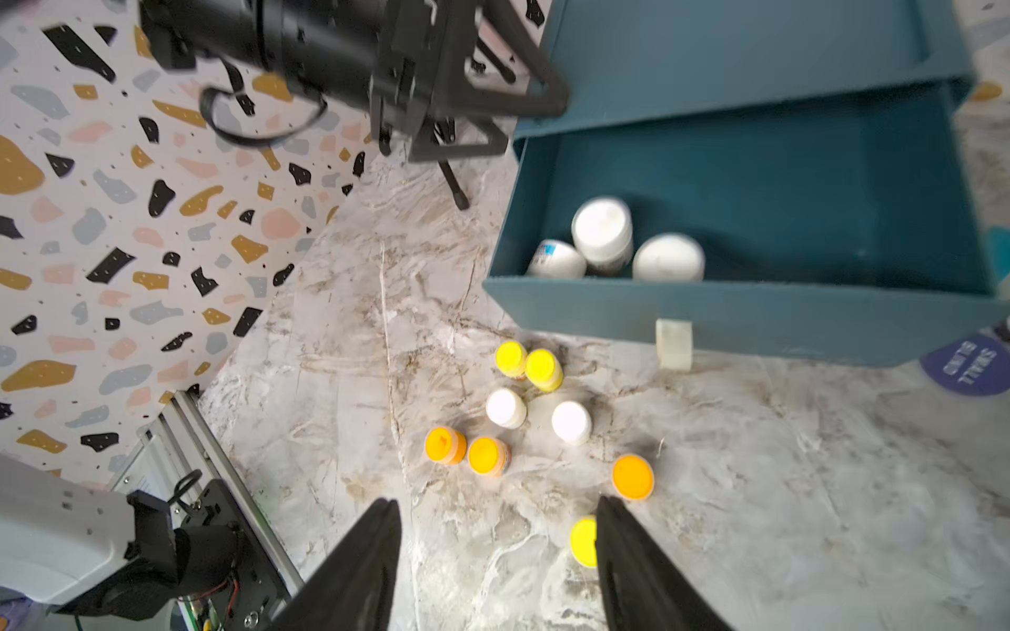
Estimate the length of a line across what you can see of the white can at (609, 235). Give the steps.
Real span ≈ 3.3 cm
Opposite edges: (573, 237), (632, 235)
Apparent span = √((632 - 573)² + (237 - 235)²) = 59 px
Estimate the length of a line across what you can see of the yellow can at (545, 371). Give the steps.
Real span ≈ 4.3 cm
Opposite edges: (528, 354), (559, 386)
Apparent span = √((559 - 528)² + (386 - 354)²) = 45 px
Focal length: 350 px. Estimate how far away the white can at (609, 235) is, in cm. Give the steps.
Distance = focal length · real span / apparent span = 350 · 3.3 / 59 = 19.6 cm
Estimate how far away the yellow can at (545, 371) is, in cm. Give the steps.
Distance = focal length · real span / apparent span = 350 · 4.3 / 45 = 33.4 cm
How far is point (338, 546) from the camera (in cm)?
7.5
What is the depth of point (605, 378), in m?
0.355
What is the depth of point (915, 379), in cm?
27.0
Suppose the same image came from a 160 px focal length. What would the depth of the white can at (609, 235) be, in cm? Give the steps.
Distance = focal length · real span / apparent span = 160 · 3.3 / 59 = 8.9 cm
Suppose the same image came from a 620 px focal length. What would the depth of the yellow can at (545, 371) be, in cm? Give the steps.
Distance = focal length · real span / apparent span = 620 · 4.3 / 45 = 59.2 cm
